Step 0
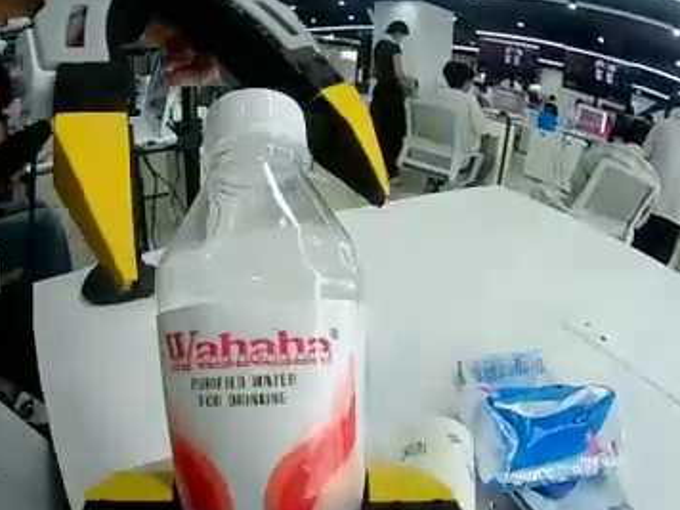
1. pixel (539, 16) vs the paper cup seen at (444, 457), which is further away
pixel (539, 16)
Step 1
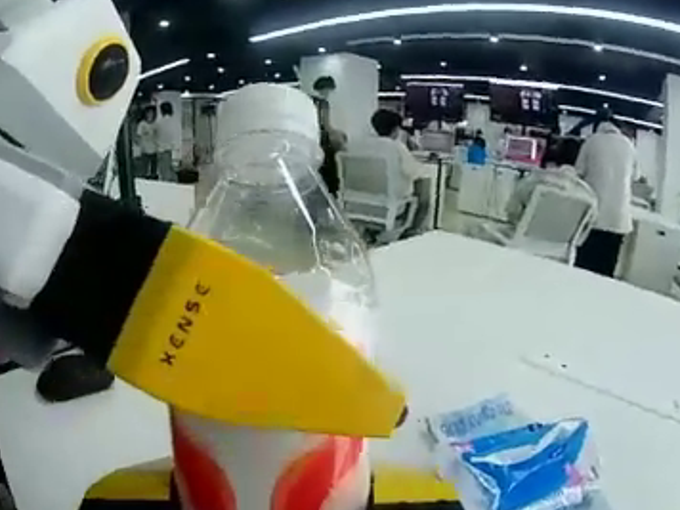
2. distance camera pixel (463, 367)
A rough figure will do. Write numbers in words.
forty-nine centimetres
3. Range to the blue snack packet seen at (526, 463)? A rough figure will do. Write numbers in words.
twenty-five centimetres
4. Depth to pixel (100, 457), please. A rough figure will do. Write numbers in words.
twenty-eight centimetres
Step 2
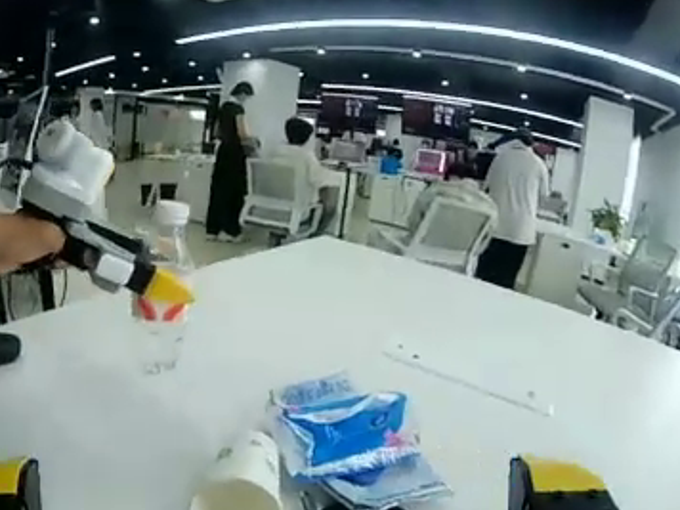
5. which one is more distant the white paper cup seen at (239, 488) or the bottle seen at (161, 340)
the bottle
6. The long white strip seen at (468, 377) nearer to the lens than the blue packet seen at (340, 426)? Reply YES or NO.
NO
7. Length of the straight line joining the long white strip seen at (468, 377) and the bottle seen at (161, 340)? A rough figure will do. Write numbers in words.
forty-four centimetres
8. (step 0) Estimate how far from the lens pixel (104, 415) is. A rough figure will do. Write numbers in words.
twenty-seven centimetres
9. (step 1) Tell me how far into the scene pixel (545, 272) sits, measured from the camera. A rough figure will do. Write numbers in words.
ninety-one centimetres
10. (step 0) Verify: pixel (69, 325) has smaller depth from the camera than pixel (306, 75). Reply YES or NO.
NO
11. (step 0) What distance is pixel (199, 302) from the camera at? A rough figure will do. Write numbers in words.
eight centimetres
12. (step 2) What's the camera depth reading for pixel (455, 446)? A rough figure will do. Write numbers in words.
forty-one centimetres
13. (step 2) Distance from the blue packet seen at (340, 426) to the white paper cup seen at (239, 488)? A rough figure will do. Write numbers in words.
thirteen centimetres
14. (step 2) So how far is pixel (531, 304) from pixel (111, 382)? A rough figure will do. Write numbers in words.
ninety-eight centimetres
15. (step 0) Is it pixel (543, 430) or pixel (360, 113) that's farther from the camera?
pixel (543, 430)
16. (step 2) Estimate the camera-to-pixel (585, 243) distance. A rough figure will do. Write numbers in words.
two hundred seventy-one centimetres
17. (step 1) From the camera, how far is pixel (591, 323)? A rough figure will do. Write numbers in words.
sixty-three centimetres
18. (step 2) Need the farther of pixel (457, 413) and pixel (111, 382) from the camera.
pixel (457, 413)
